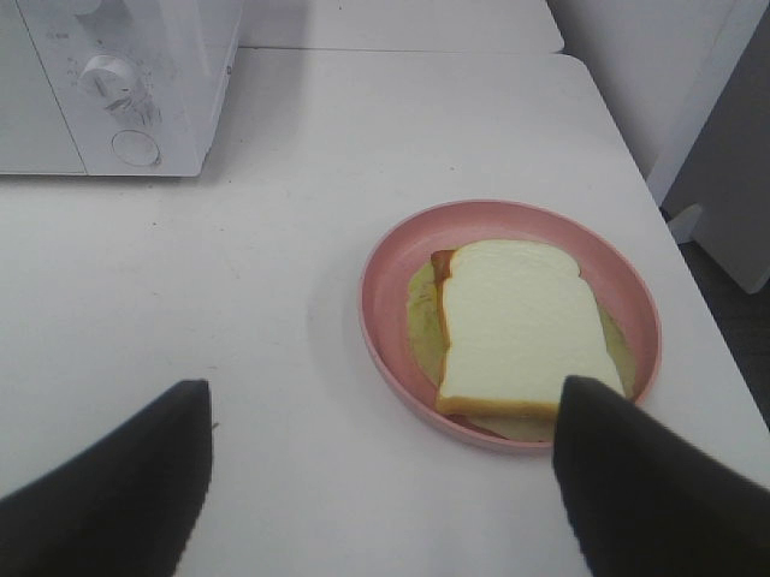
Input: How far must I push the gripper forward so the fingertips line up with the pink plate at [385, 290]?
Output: 0.305m.
